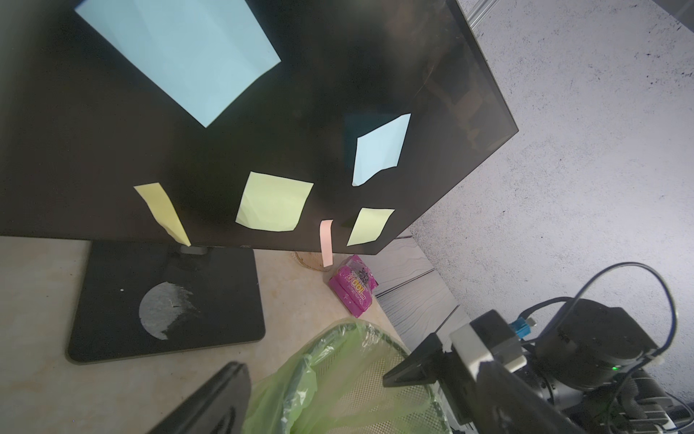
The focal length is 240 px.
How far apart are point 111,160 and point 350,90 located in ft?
0.671

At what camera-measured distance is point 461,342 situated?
20.1cm

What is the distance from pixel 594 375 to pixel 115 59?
16.81 inches

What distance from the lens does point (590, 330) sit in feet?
0.685

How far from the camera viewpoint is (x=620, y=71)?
21.46 inches

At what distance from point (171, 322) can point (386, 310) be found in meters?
0.664

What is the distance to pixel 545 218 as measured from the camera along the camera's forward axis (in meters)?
0.634

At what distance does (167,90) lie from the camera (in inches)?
6.71

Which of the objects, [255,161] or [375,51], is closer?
[375,51]

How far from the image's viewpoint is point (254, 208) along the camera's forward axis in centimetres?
29.2

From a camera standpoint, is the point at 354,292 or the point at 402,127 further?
the point at 354,292

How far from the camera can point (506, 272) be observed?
0.692 meters

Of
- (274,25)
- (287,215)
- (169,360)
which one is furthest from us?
(169,360)

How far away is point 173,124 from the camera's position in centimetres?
19.0

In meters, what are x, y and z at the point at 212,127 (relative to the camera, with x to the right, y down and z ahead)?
(-0.118, -0.077, 0.204)

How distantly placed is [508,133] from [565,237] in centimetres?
40.7

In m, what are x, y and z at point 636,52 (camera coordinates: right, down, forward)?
(0.622, -0.357, 0.531)
